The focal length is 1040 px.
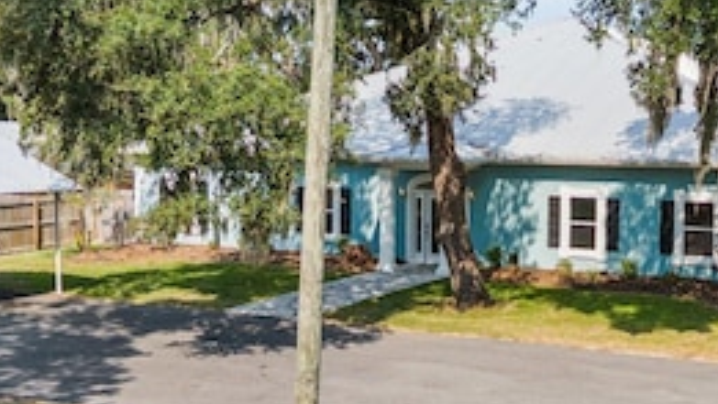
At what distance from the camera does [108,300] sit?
20.5 m

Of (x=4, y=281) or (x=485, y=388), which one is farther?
(x=4, y=281)

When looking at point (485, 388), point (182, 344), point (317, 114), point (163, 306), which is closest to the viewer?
point (317, 114)

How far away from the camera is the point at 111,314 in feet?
61.9

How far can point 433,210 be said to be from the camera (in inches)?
953

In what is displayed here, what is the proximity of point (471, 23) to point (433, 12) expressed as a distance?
848 mm

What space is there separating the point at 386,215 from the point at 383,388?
11220 mm

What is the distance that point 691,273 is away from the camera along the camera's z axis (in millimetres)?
21278

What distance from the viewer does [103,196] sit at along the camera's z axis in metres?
28.4

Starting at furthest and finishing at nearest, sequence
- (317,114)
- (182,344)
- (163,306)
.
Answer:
(163,306) → (182,344) → (317,114)

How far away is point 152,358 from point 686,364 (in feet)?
25.1

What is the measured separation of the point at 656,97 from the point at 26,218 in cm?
1887

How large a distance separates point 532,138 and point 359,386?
11177mm

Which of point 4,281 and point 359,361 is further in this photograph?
point 4,281

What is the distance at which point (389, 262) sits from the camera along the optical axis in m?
24.1

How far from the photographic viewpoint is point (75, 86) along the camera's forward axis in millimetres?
14012

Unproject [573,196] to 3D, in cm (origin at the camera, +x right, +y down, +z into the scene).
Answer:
(464, -11, 2243)

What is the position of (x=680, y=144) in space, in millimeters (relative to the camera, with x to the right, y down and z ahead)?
(6631, -1185, 21350)

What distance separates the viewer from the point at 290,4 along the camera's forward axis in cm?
1401

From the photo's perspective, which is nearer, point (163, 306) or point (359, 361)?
point (359, 361)

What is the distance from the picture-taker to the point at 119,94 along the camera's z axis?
1379cm

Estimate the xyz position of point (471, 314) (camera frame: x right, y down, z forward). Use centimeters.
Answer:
(201, 201, 1846)

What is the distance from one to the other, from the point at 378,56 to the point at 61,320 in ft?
23.7
